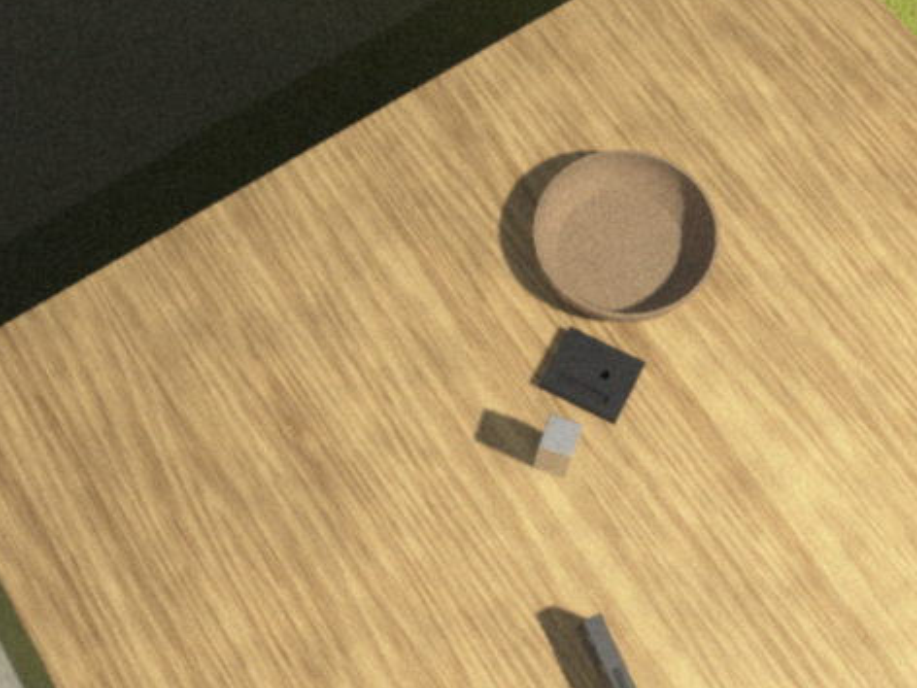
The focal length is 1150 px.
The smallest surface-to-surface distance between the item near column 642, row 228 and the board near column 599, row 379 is 1.4 centimetres.
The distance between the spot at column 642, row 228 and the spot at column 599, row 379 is 14.3 centimetres.
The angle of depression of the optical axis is 69 degrees.
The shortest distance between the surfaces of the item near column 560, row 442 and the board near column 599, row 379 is 3.1 centimetres.
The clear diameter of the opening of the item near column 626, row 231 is 14.2 centimetres.
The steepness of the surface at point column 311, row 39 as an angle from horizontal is 90 degrees.
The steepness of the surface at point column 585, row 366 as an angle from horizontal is 0 degrees.
